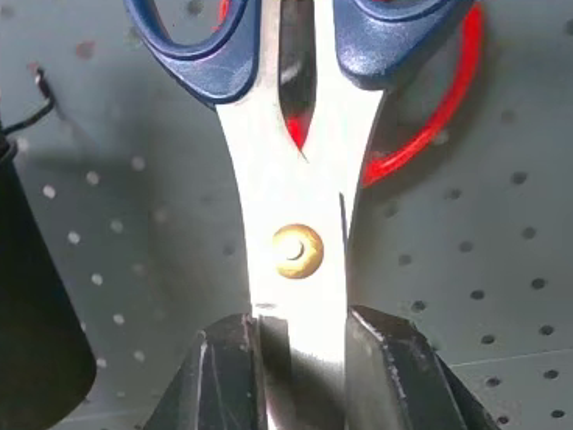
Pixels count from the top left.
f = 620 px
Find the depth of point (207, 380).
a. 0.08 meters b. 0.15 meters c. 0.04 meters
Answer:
a
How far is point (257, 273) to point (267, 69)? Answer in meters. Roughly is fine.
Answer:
0.04 meters
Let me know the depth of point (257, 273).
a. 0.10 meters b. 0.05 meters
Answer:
a
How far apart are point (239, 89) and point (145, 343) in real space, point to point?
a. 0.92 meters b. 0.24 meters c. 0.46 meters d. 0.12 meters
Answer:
b
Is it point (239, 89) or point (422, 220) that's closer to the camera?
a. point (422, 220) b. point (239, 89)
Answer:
b
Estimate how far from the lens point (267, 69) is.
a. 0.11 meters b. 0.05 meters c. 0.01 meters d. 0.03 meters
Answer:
a
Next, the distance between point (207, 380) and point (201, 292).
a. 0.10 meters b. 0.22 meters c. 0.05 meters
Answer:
b
